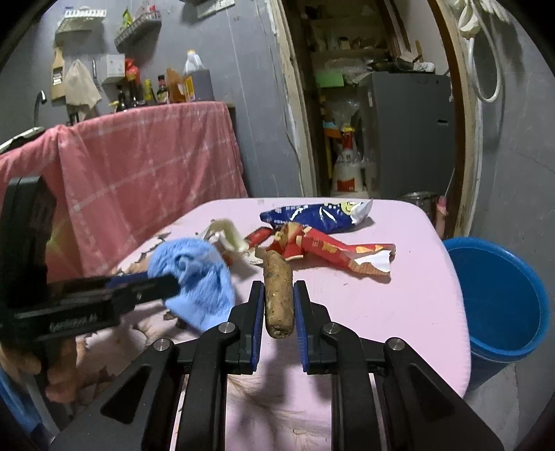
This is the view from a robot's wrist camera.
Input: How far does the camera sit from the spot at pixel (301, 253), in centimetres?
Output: ~22.1 centimetres
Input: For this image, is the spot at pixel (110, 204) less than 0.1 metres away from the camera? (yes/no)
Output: no
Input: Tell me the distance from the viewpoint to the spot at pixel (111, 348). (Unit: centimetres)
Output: ~14.0 centimetres
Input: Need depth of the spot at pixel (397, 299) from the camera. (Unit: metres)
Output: ~0.153 metres
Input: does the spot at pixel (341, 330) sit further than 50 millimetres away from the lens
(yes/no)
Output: yes
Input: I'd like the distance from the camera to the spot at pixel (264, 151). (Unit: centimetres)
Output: ~77.4 centimetres
